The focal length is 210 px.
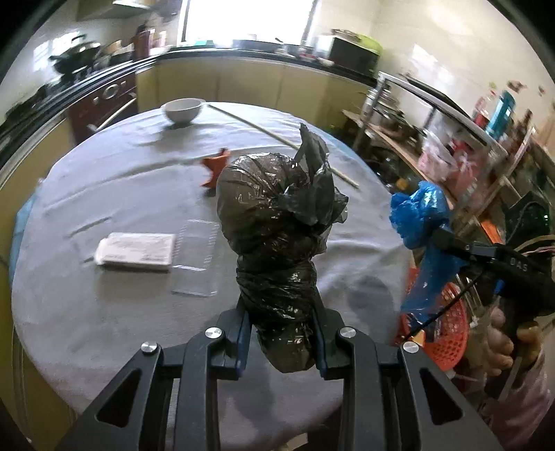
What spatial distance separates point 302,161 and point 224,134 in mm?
453

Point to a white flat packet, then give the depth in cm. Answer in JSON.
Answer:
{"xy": [137, 252], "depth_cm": 22.6}

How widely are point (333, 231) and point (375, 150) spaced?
1088 mm

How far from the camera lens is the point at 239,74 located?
1.079 m

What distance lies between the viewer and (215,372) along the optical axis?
0.217 feet

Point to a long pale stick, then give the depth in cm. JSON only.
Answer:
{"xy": [278, 138], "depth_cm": 49.7}

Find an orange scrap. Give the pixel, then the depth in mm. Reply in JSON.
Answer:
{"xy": [215, 168], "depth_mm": 304}

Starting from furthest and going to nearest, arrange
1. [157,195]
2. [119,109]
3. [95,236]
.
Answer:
[119,109] → [157,195] → [95,236]

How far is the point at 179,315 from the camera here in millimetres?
210

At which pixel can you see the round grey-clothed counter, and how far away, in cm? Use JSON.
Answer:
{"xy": [104, 312], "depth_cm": 18.2}

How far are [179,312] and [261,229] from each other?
0.180 m

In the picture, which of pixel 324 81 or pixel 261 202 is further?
pixel 324 81

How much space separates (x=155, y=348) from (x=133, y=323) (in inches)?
6.99

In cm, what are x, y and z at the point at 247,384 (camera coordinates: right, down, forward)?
(-3.0, 15.0, 17.9)

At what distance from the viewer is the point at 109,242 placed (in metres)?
0.220

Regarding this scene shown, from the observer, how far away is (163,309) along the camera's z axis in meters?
0.209

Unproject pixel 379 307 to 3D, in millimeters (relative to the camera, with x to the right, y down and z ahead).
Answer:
(142, 95, 260)

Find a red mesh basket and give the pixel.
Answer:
(447, 333)

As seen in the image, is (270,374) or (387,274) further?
(387,274)

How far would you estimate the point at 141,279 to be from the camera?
0.728 feet

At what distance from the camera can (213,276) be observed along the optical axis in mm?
249

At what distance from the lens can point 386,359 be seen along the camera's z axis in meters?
0.064

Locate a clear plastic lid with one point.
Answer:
(198,258)
